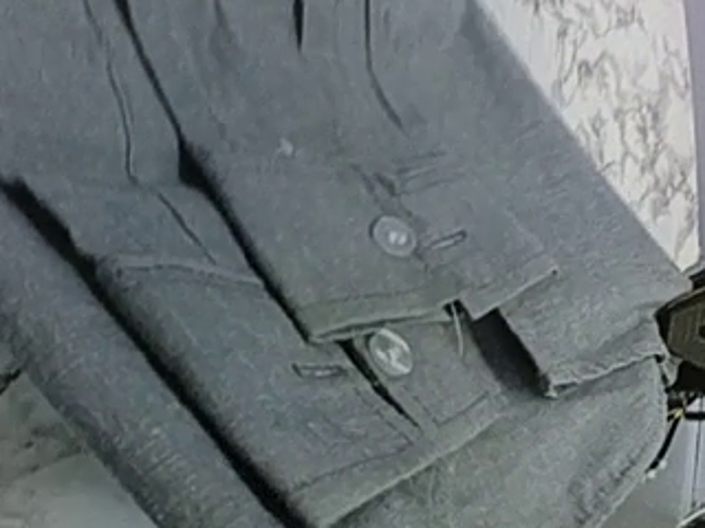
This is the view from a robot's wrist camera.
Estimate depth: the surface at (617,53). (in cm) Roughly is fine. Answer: Approx. 48 centimetres.
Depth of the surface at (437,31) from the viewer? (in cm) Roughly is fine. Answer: Approx. 28 centimetres.
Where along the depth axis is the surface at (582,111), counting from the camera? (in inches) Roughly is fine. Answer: Approx. 17 inches.
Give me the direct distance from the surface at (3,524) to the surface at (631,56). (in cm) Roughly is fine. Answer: Approx. 49 centimetres.
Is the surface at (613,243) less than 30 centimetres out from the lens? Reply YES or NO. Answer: YES.
